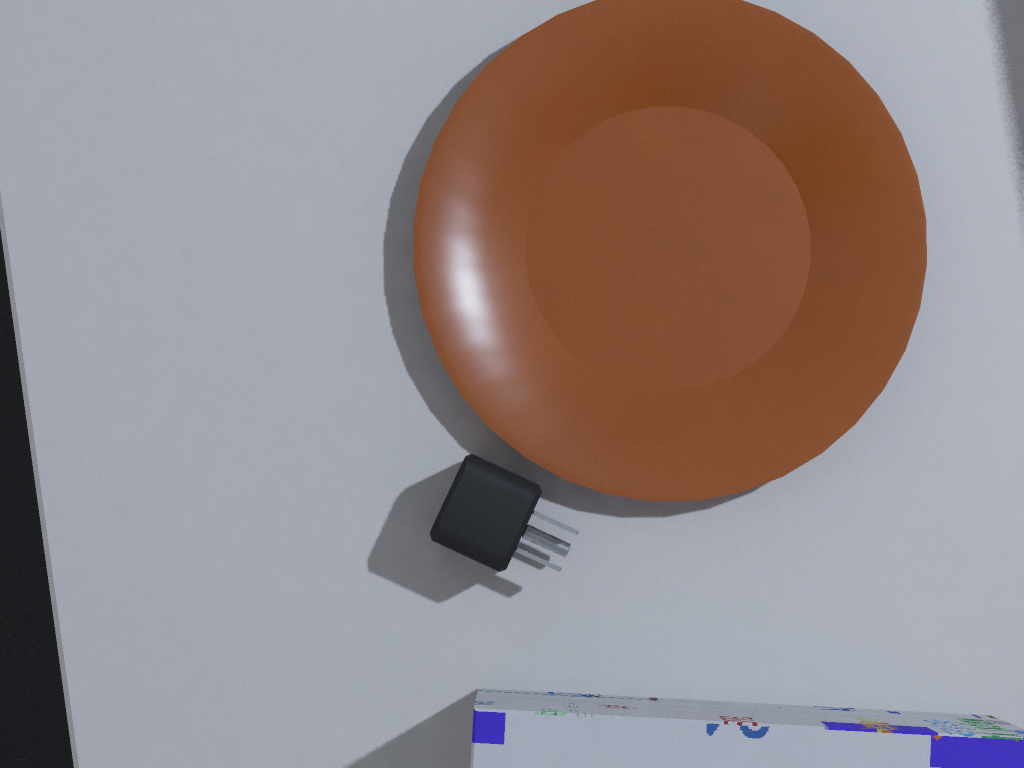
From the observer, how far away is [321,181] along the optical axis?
2.997ft

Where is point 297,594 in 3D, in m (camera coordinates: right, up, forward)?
(-0.069, -0.068, 0.907)

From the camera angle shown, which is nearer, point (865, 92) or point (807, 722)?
point (807, 722)

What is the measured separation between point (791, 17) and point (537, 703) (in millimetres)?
240

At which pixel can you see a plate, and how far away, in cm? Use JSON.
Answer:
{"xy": [670, 246], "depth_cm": 90.8}

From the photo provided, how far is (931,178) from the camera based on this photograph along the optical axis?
91.3 centimetres

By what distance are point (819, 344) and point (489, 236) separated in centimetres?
11.1

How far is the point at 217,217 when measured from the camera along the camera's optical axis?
0.913 metres

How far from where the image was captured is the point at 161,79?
91.5 cm

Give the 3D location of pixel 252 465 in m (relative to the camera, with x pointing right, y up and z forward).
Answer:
(-0.084, -0.026, 0.909)

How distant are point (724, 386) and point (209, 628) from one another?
18.3cm

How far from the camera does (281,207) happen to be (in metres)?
0.913

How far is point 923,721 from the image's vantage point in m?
0.857

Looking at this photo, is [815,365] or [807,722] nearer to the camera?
[807,722]

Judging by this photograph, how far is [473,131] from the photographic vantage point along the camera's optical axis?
2.951 feet

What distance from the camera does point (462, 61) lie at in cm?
91.5

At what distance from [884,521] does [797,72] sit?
0.481 feet
